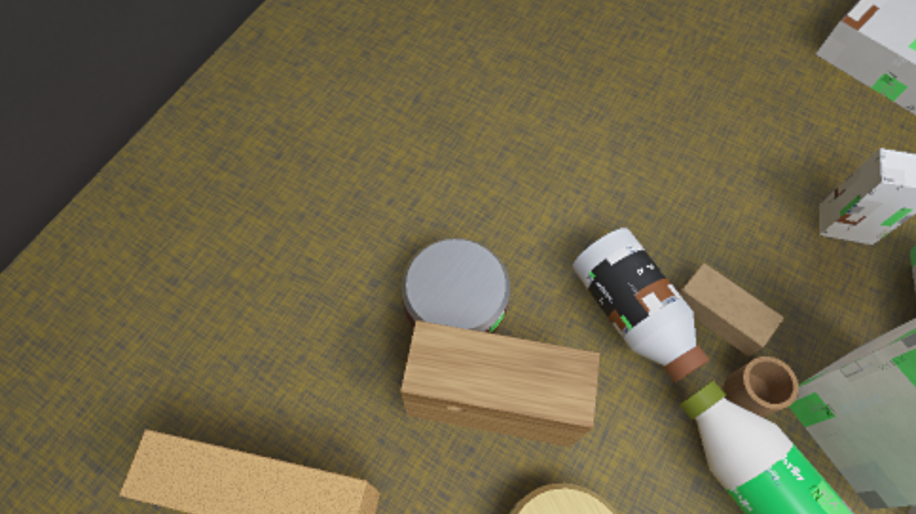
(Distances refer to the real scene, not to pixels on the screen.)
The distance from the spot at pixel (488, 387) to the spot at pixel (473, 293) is 0.095 metres.
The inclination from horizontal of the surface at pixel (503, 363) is 0 deg.
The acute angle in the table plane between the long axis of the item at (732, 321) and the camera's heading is 52 deg.
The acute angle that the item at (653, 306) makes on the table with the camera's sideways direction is 60 deg.
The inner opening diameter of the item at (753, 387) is 0.031 metres.
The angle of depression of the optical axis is 64 deg.
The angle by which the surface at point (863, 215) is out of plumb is 0 deg.
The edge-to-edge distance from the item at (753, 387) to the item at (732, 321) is 0.011 metres.
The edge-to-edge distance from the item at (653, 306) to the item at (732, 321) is 0.008 metres.
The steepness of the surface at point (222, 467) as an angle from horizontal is 0 deg.
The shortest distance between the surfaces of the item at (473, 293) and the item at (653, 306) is 0.053 metres.
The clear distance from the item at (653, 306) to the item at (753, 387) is 0.023 metres.
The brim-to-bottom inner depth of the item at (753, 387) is 0.034 metres.
